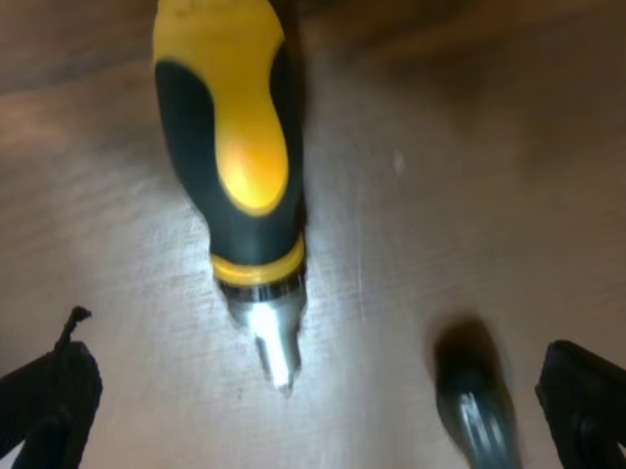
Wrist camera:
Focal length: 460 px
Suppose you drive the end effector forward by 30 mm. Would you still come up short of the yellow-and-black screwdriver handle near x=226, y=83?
no
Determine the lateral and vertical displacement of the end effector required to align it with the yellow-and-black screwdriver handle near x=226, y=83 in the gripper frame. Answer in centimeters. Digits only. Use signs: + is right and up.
(-1.7, 5.7)
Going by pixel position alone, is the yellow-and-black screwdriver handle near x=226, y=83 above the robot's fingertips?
yes
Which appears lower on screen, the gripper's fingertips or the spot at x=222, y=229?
the gripper's fingertips
